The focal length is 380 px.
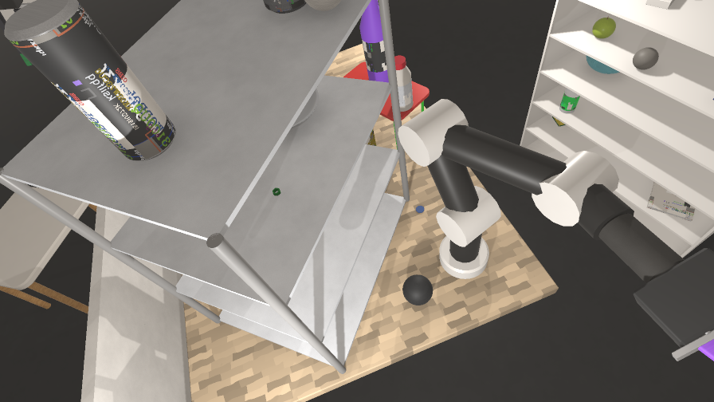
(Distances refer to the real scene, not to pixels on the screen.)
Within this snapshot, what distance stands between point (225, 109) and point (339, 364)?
457mm

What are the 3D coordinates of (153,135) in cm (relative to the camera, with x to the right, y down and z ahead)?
(-18.4, -6.0, 34.7)

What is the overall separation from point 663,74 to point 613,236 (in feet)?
3.622

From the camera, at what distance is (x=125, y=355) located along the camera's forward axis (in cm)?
66.8

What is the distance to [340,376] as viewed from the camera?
68.6cm

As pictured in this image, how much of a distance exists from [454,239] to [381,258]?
7.68 inches

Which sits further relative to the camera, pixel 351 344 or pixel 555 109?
pixel 555 109

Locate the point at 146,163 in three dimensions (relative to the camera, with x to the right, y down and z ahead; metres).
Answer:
(-0.199, -0.036, 0.362)

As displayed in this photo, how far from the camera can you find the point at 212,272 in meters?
0.470

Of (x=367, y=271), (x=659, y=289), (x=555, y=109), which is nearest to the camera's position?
(x=659, y=289)

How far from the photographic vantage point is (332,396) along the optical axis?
4.761ft

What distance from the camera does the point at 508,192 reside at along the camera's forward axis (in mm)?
1819

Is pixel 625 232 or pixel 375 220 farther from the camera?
pixel 375 220

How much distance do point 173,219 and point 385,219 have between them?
1.884ft

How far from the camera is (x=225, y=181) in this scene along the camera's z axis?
13.00 inches

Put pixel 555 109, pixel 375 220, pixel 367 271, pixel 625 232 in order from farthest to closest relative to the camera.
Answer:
pixel 555 109 > pixel 375 220 > pixel 367 271 > pixel 625 232

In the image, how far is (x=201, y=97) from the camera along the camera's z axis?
0.406 metres

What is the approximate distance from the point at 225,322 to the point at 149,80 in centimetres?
51.0

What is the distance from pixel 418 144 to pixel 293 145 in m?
0.184

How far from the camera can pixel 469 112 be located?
7.081 ft

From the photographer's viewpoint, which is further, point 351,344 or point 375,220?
point 375,220

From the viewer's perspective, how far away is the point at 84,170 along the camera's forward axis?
0.372 metres

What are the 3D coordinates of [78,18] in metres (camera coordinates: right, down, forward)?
(-0.197, -0.129, 0.271)
